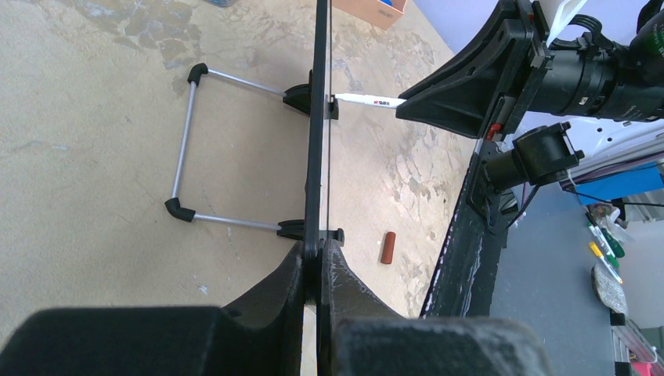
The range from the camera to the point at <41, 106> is 0.249 metres.
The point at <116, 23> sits 0.303 metres from the camera.
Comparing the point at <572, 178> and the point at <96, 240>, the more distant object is the point at <572, 178>.
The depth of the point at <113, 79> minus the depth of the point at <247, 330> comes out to 0.243 metres.
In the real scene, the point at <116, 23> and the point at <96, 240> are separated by 0.199 metres, point to point.
